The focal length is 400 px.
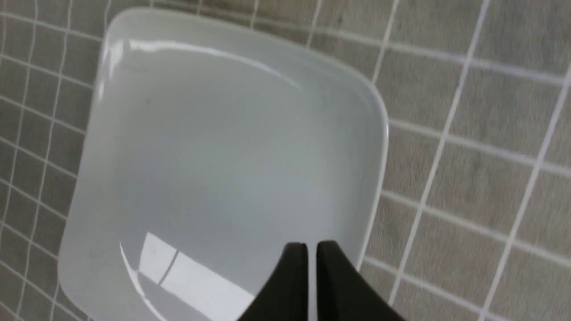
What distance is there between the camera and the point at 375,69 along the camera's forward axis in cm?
25.5

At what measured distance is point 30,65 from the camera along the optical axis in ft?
1.347

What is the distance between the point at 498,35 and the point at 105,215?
1.084 feet

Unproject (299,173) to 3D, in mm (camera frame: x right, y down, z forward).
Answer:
(4, 4, 273)

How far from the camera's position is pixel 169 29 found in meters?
0.320

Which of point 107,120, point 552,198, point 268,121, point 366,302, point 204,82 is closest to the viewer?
point 366,302

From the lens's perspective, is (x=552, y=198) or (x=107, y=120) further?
(x=107, y=120)

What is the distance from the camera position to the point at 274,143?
28.2 centimetres

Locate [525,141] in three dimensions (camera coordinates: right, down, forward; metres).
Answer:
(0.125, -0.014, 0.219)

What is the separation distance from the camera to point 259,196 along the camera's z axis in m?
0.288

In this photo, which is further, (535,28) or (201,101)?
(201,101)

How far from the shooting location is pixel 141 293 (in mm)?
343

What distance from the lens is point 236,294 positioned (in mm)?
299

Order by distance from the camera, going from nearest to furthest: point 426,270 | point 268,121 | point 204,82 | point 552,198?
point 552,198
point 426,270
point 268,121
point 204,82

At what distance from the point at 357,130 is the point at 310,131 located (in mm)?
34

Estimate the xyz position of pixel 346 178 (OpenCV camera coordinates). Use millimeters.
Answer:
(33, 7, 254)

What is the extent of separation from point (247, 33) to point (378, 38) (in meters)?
0.096

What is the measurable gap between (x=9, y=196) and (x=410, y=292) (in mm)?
417

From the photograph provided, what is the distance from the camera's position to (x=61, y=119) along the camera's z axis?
1.278 ft

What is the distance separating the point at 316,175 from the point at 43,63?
1.033ft

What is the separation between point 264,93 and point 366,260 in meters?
0.132

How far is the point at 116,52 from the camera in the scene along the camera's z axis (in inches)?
13.31

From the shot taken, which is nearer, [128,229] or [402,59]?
[402,59]
